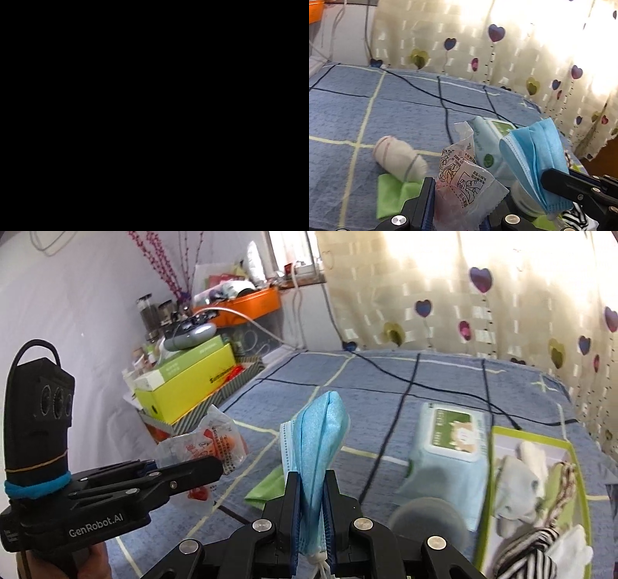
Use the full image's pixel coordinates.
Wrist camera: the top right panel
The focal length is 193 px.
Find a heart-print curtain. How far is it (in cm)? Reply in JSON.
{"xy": [516, 18], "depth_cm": 54.8}
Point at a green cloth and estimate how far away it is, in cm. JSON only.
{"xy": [394, 195], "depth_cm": 23.1}
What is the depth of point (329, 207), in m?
0.193
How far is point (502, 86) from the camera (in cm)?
70.6
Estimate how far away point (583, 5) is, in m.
0.473
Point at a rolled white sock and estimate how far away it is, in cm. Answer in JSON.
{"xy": [399, 156], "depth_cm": 25.1}
